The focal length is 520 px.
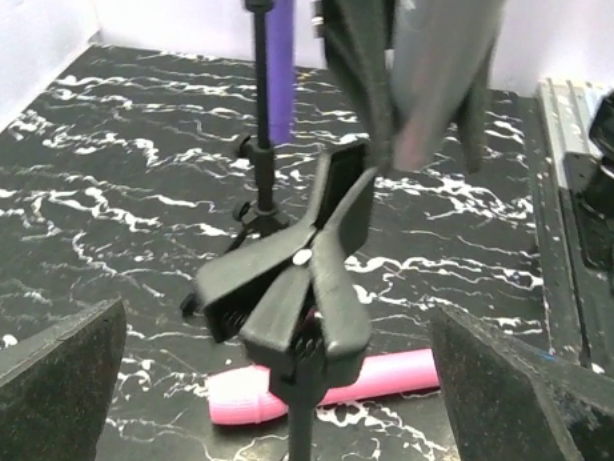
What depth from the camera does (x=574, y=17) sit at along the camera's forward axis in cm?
76.3

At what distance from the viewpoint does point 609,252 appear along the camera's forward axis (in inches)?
22.63

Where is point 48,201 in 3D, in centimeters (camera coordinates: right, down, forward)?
(-30.8, -3.4, 60.8)

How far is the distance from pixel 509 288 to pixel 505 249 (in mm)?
54

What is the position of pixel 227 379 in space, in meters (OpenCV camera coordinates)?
(-0.064, 0.119, 0.411)

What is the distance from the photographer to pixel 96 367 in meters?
0.125

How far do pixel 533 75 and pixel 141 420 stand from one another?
2.460 feet

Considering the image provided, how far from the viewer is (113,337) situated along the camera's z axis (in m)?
0.139

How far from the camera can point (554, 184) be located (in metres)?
0.662

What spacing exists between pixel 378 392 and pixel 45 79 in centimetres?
69.3

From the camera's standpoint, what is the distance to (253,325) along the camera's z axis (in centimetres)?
14.1

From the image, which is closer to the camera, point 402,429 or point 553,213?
point 402,429

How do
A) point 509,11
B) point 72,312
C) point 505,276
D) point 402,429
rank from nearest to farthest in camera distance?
point 402,429 → point 72,312 → point 505,276 → point 509,11

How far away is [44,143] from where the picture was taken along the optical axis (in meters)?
0.687

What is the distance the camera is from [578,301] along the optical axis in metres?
0.535

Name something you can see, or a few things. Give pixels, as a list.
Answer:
- dark purple microphone [276, 59]

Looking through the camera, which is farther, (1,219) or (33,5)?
(33,5)

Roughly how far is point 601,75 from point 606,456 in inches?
34.84
